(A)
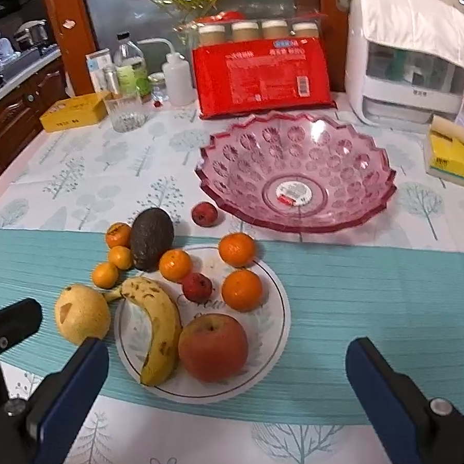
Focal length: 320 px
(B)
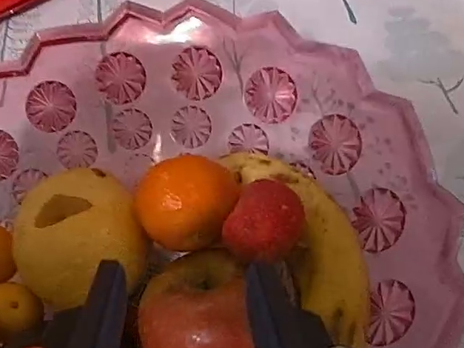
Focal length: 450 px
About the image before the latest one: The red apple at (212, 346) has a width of seven centimetres.
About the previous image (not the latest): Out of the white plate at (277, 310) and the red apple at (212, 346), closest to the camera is the red apple.
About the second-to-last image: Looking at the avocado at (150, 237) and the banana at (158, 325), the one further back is the avocado.
